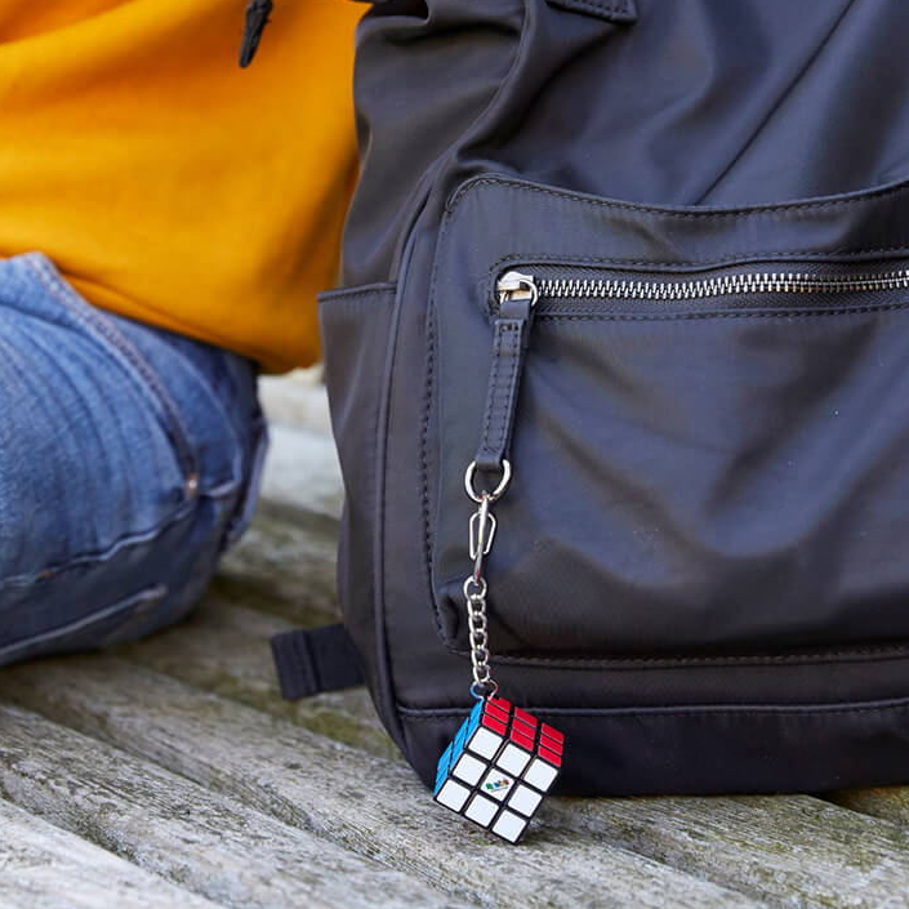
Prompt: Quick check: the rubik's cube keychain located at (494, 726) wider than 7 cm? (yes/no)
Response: no

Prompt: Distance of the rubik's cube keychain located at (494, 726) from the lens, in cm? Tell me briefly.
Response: 74.2 cm from the camera.

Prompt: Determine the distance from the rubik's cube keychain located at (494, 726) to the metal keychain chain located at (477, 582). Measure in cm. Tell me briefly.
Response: Straight line: 4.8 cm.

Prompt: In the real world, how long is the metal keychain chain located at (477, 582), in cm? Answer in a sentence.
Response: I'd guess 7.8 cm.

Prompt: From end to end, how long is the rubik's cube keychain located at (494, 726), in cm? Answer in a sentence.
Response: It comes to about 12.3 cm.

